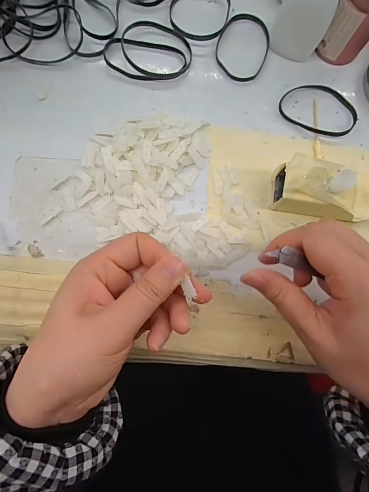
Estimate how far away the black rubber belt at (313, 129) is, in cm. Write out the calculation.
Edge pixels: (283, 94), (354, 126)
Actual span ≈ 7.0 cm
Span in pixels = √((354 - 283)² + (126 - 94)²) = 78 px
Focal length ≈ 300 px
Distance from the camera = focal length × actual span / span in pixels = 300 × 7.0 / 78 = 26.9 cm
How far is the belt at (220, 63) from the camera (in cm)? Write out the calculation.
Edge pixels: (242, 13), (242, 82)
Actual span ≈ 6.4 cm
Span in pixels = 82 - 13 = 69 px
Distance from the camera = focal length × actual span / span in pixels = 300 × 6.4 / 69 = 27.8 cm
